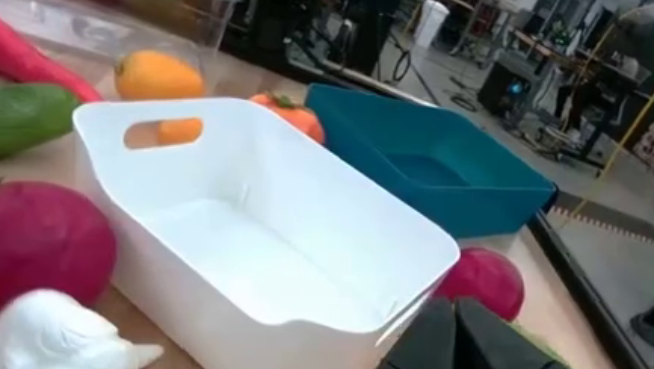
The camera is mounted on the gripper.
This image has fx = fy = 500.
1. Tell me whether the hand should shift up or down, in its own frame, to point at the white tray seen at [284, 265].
It's down in the gripper's frame.
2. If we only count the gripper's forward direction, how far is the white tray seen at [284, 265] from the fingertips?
Around 8.3 in to go.
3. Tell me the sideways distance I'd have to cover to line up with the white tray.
Close to 3.6 in left.
